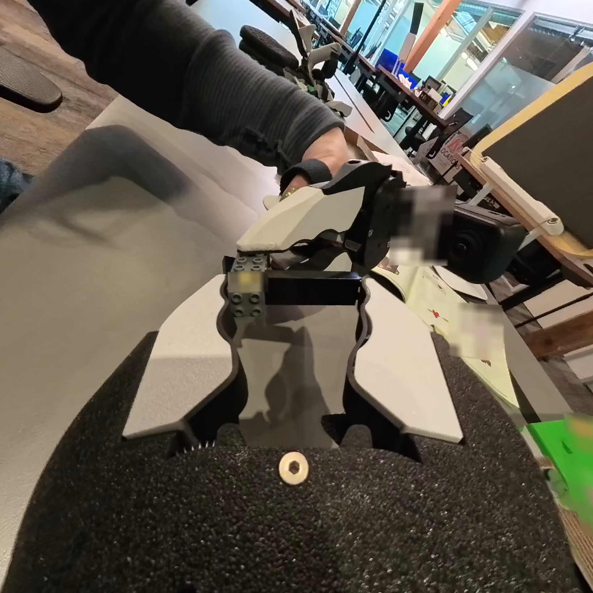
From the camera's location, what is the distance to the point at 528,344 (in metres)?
2.019

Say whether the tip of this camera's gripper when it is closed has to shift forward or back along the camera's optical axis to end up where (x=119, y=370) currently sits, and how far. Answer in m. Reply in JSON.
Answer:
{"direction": "back", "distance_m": 0.070}

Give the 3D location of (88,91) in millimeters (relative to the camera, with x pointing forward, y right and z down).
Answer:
(1337, -1116, -1103)

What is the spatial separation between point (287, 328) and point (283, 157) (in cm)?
15.9

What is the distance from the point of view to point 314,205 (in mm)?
137

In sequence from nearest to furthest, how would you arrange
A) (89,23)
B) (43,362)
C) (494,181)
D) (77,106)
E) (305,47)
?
(43,362), (89,23), (494,181), (305,47), (77,106)

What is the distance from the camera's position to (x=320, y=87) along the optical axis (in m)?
0.672

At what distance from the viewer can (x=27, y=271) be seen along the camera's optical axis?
15.1 cm

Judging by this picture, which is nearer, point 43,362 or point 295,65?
point 43,362

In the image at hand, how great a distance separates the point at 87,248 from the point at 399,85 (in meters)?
3.681

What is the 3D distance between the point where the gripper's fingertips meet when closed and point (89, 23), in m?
0.266

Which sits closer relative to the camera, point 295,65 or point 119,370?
point 119,370

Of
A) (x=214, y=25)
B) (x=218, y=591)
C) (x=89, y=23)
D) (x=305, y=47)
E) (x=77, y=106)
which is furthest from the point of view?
(x=77, y=106)

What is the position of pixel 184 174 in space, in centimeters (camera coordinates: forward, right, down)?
(27.7, -12.5, -13.6)

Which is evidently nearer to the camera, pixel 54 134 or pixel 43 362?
pixel 43 362

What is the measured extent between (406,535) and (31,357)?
0.180 metres

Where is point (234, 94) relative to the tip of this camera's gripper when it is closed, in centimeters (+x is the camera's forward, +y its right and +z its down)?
(7.8, -5.5, -17.0)

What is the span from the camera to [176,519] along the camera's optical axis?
0.140ft

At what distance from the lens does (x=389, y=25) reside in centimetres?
447.4

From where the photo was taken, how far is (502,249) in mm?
153

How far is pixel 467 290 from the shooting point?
0.500 m

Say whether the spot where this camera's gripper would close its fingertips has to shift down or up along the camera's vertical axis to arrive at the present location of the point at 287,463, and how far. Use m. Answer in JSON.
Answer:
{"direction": "down", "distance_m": 0.044}

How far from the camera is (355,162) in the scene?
6.16 inches

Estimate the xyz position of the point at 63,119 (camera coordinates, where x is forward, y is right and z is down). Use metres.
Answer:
(1.141, -1.067, -0.809)

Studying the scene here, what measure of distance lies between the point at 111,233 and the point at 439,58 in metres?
6.953

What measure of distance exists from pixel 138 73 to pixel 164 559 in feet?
1.049

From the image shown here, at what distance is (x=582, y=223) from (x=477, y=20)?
23.382 feet
